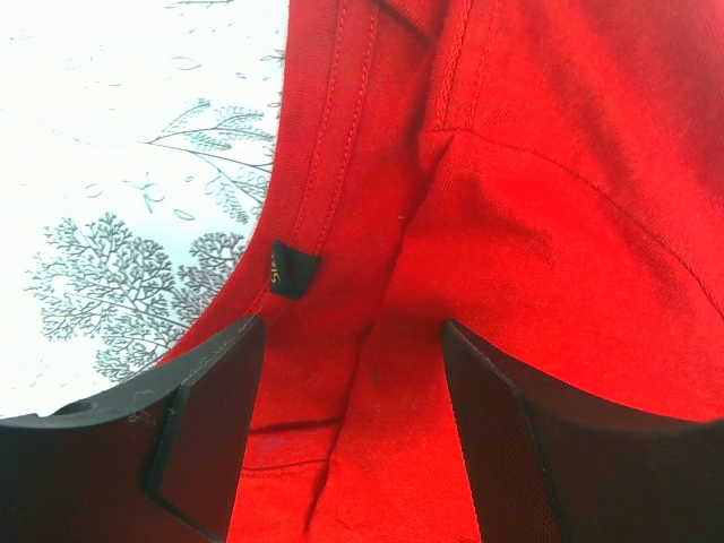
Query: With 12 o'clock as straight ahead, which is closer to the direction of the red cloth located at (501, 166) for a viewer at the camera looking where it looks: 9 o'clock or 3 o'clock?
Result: 3 o'clock
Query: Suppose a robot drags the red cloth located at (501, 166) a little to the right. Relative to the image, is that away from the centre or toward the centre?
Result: Away from the centre
